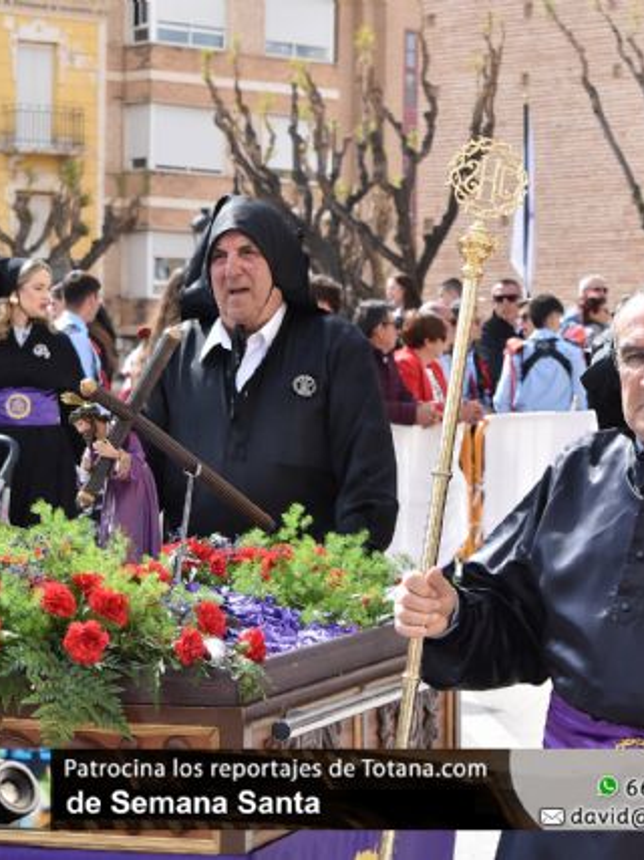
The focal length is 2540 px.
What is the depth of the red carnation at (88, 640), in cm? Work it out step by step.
Edge pixels: (61, 643), (109, 643)
Actual size ≈ 9.6 cm
Size in the image = 109 − 61 = 48 px
Depth = focal length × actual size ÷ size in the image = 2540 × 9.6 ÷ 48 = 508.0 cm
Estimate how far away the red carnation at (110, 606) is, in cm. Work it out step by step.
Edge pixels: (89, 606), (129, 606)
Actual size ≈ 8.2 cm
Size in the image = 129 − 89 = 40 px
Depth = focal length × actual size ÷ size in the image = 2540 × 8.2 ÷ 40 = 520.7 cm
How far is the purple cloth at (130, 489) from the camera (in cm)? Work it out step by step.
Edge pixels: (131, 435), (137, 559)
Actual size ≈ 34.5 cm
Size in the image = √((137 − 131)² + (559 − 435)²) = 124 px
Depth = focal length × actual size ÷ size in the image = 2540 × 34.5 ÷ 124 = 706.7 cm
